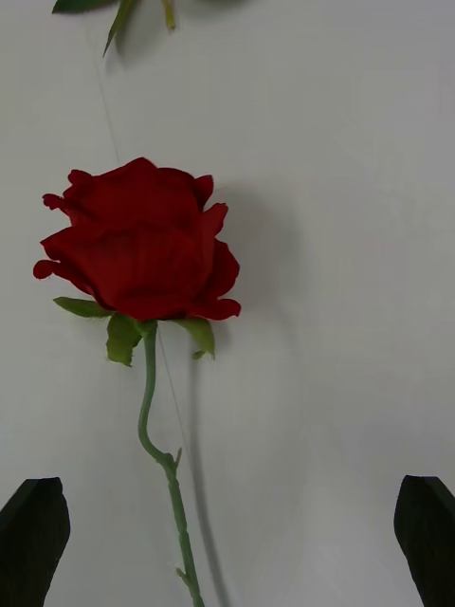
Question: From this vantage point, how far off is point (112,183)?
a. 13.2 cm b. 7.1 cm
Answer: a

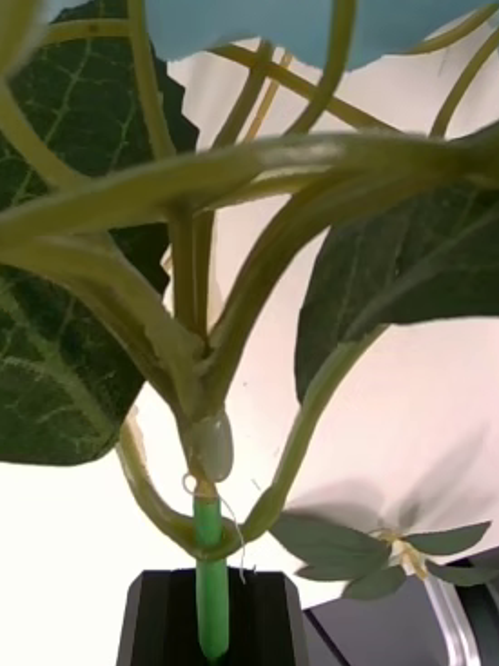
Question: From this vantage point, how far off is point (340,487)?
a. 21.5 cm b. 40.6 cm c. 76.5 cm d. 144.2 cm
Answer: b

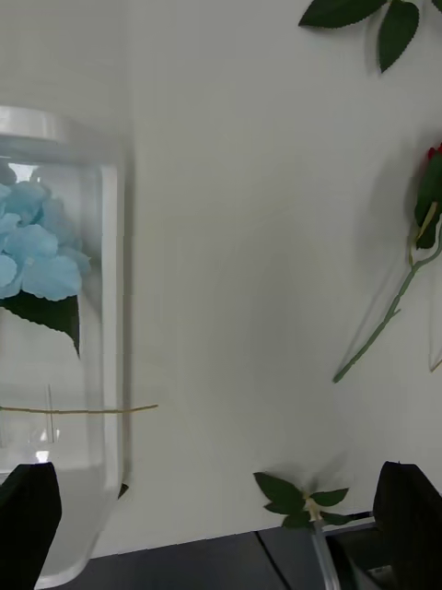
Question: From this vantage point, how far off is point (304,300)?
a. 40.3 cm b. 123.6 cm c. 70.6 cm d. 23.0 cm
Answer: a

